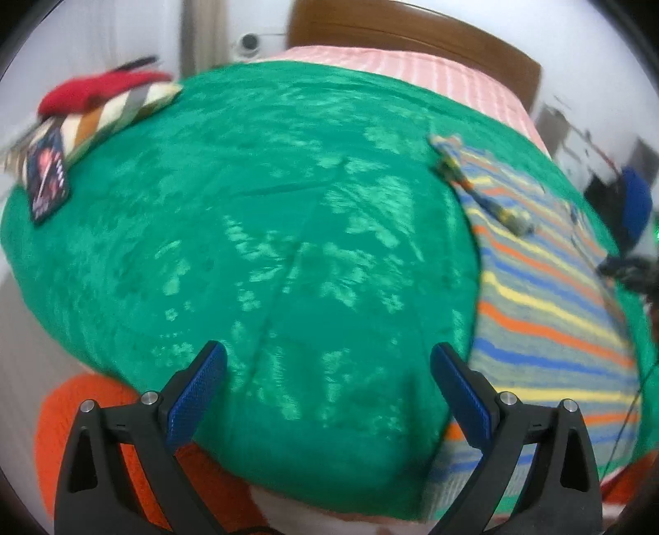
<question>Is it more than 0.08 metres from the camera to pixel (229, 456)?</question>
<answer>Yes.</answer>
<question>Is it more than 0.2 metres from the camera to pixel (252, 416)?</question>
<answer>No.</answer>
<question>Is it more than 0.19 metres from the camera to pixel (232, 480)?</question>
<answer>No.</answer>
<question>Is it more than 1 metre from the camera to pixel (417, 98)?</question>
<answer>No.</answer>
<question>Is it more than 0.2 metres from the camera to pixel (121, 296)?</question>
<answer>No.</answer>
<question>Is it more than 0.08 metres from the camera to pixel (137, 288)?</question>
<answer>Yes.</answer>
